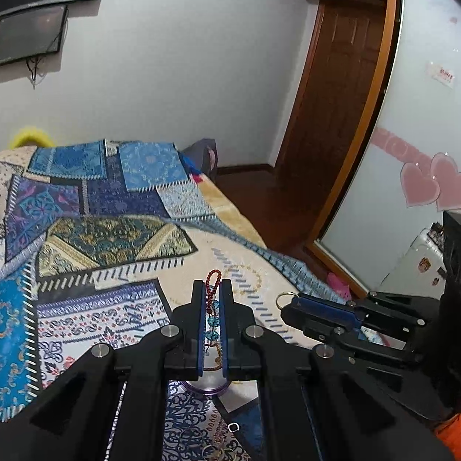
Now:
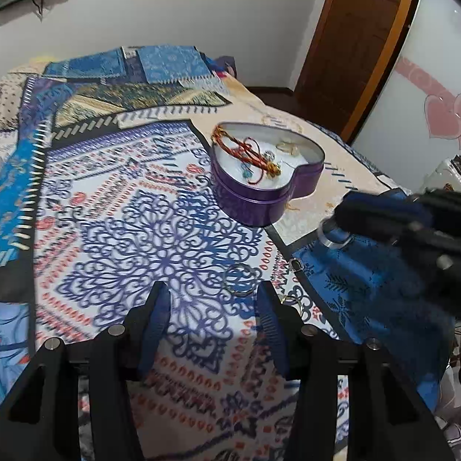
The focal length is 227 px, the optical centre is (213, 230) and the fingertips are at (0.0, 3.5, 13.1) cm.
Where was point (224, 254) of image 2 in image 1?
[181, 420]
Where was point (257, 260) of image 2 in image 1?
[204, 424]
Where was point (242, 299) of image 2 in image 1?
[193, 450]
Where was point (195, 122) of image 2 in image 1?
[162, 282]
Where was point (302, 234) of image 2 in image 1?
[242, 403]
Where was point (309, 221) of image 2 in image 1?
[250, 391]
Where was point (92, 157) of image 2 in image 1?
[75, 320]
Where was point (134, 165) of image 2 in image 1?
[110, 335]
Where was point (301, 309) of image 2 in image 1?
[235, 455]
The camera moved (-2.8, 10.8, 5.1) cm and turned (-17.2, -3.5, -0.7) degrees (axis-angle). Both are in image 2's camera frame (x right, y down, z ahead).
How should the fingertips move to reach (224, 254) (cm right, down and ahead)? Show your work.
In image 1: (181, 420)
Lens distortion: too large to triangulate
Depth by eye ~ 15.2 cm
Right of the camera = (x - centre x) * depth / focal length = (224 - 213) * 15.2 / 227 = 0.7 cm
Down from the camera = (y - centre y) * depth / focal length = (254 - 230) * 15.2 / 227 = 1.6 cm
From the fingertips = (right, down, depth) - fingertips = (0.7, 1.6, 15.2) - (0.0, 3.5, 13.1) = (0.7, -1.9, 2.1) cm
If I closed now, would that point be between the fingertips? no
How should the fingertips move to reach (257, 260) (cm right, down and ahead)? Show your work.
In image 1: (204, 424)
Lens distortion: too large to triangulate
Depth by eye ~ 15.0 cm
Right of the camera = (x - centre x) * depth / focal length = (257 - 213) * 15.0 / 227 = 2.9 cm
Down from the camera = (y - centre y) * depth / focal length = (260 - 230) * 15.0 / 227 = 2.0 cm
From the fingertips = (right, down, depth) - fingertips = (2.9, 2.0, 15.0) - (0.0, 3.5, 13.1) = (2.9, -1.5, 1.9) cm
If I closed now, would that point be between the fingertips? no
